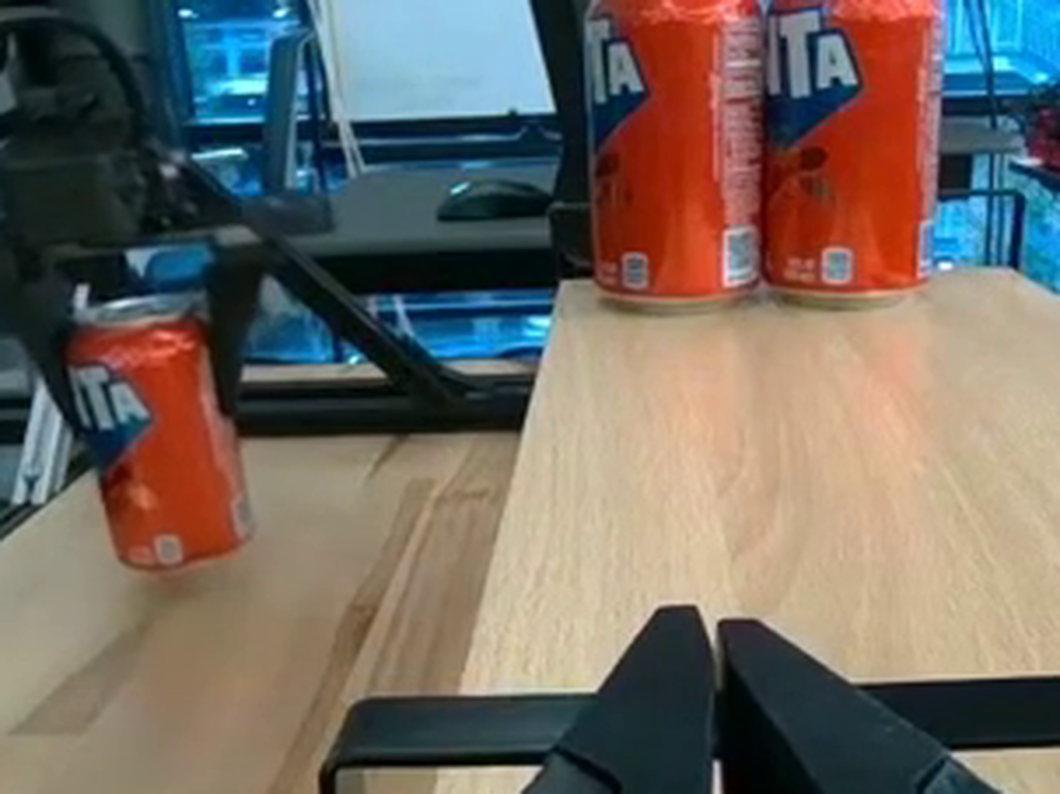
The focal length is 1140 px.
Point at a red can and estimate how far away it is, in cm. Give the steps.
Position in the image: (669, 40)
Opposite edges: (592, 136), (757, 136)
Size in pixels = 757 − 592 = 165 px
True size ≈ 6.0 cm
Depth = focal length × true size / size in pixels = 1140 × 6.0 / 165 = 41.5 cm
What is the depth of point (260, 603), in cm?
54.0
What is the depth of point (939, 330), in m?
0.39
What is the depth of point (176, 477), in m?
0.52
